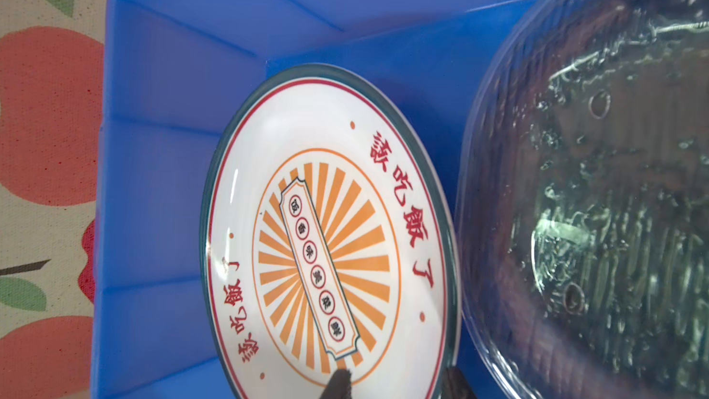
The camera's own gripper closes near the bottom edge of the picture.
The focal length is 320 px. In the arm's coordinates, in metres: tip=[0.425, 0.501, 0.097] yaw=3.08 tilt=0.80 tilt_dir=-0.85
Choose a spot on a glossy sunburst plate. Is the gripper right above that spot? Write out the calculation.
Glossy sunburst plate: pixel (330, 255)
Going straight down, the gripper lands at: (441, 351)
Error right in the image ≈ -0.066 m
Error up in the image ≈ 0.029 m
Image right, in the arm's axes = (cos(yaw), sin(yaw)) = (cos(3.08), sin(3.08)) = (-0.998, 0.062)
Image up, in the arm's axes = (-sin(yaw), cos(yaw)) = (-0.062, -0.998)
Move = error right · image right + error up · image up = -0.066 · (-0.998, 0.062) + 0.029 · (-0.062, -0.998) = (0.064, -0.033) m
New position = tip + move = (0.425, 0.501) + (0.064, -0.033) = (0.489, 0.468) m
Distance to move = √(0.064² + (-0.033)²) = 0.072 m
Lined up (within 0.02 m)? 0.072 ≥ 0.02, so no
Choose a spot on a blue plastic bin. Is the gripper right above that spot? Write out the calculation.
Blue plastic bin: pixel (404, 3)
Going straight down, the gripper lands at: (441, 351)
Error right in the image ≈ -0.022 m
Error up in the image ≈ 0.140 m
Image right, in the arm's axes = (cos(yaw), sin(yaw)) = (cos(3.08), sin(3.08)) = (-0.998, 0.062)
Image up, in the arm's axes = (-sin(yaw), cos(yaw)) = (-0.062, -0.998)
Move = error right · image right + error up · image up = -0.022 · (-0.998, 0.062) + 0.140 · (-0.062, -0.998) = (0.013, -0.141) m
New position = tip + move = (0.425, 0.501) + (0.013, -0.141) = (0.438, 0.360) m
Distance to move = √(0.013² + (-0.141)²) = 0.142 m
Lined up (within 0.02 m)? 0.142 ≥ 0.02, so no
